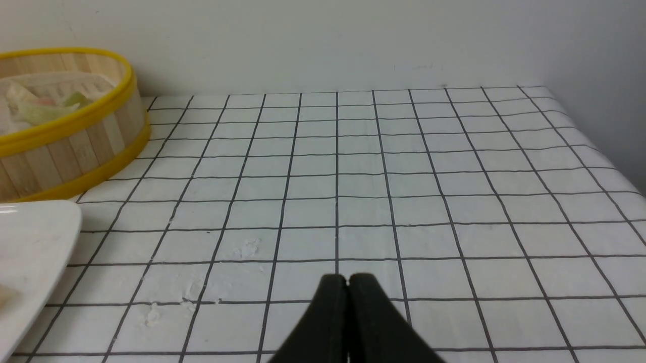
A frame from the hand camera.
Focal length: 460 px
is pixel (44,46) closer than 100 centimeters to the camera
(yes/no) Yes
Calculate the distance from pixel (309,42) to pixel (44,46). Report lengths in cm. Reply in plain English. Approximately 30.2 centimeters.
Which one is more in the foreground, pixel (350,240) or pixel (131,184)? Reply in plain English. That would be pixel (350,240).
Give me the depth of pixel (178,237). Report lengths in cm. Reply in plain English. Its depth is about 35.0 centimeters.
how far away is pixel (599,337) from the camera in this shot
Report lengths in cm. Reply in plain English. The camera is 27.1 centimeters from pixel (599,337).
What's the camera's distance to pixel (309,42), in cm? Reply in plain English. It's roughly 52.4 centimeters from the lens.
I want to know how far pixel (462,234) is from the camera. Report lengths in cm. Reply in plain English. It's roughly 34.6 centimeters from the lens.
